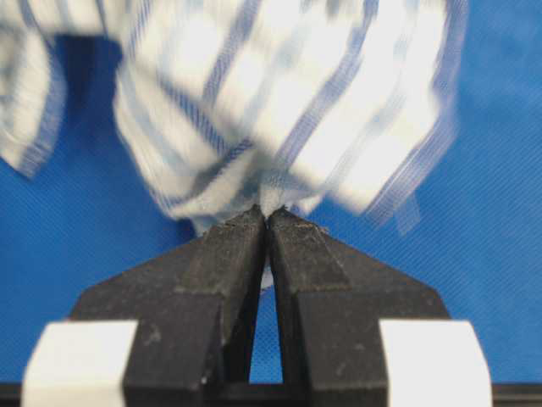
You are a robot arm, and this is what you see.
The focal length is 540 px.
Check whether the distance from the camera to the point at (123, 221) is below 90 millimeters. No.
What's the as-the-crow-flies distance from the point at (501, 215) to the point at (366, 236)? Around 43 millimeters, point to point.
Judge whether the point at (391, 219) lies more than 100 millimeters away from the camera. Yes.
What's the distance from my viewpoint to the point at (366, 236)? 175 millimeters.
Is the separation between the point at (125, 216) and the camera under 100 millimeters? No.
From the camera, how far is the point at (501, 215)? The camera is 171 millimeters from the point at (501, 215).
